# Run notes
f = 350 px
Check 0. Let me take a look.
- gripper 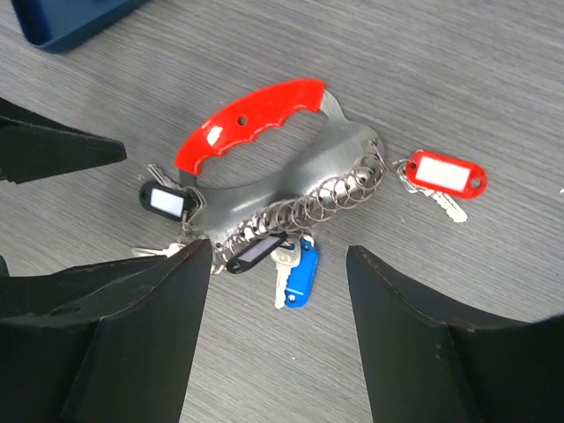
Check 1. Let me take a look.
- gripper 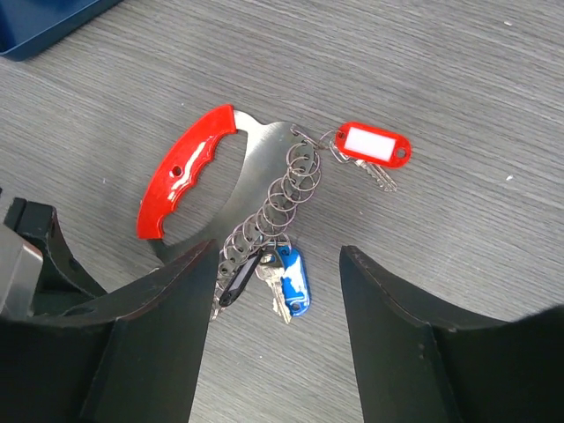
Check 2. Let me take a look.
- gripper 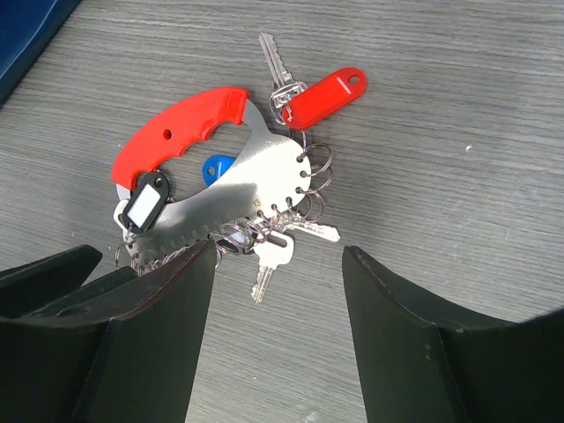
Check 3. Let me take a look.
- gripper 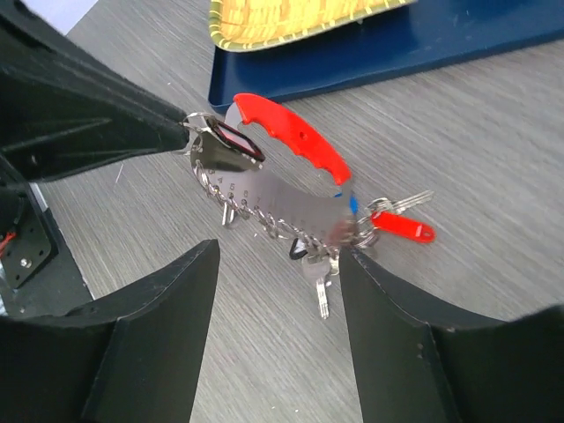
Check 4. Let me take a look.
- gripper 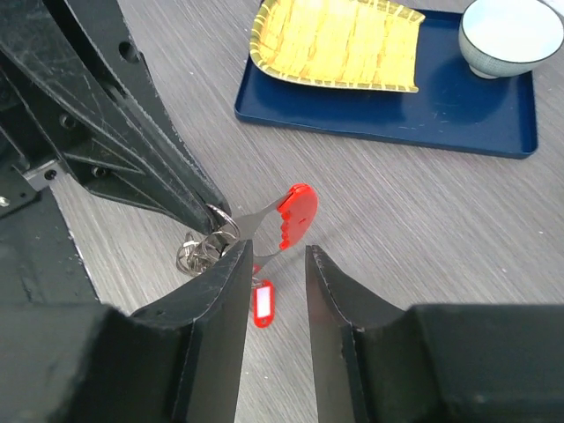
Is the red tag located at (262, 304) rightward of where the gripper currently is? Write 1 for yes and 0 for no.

0

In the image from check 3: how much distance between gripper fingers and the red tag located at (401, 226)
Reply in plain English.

0.143 m.

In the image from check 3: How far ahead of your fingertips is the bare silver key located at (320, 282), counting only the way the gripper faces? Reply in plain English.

0.052 m forward.

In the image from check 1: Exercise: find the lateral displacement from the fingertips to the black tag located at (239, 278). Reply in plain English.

Approximately 0.028 m to the left.

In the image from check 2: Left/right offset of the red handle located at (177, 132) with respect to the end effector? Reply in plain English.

That's 0.063 m to the left.

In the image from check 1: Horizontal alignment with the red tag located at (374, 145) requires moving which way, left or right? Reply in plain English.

Right, that's it.

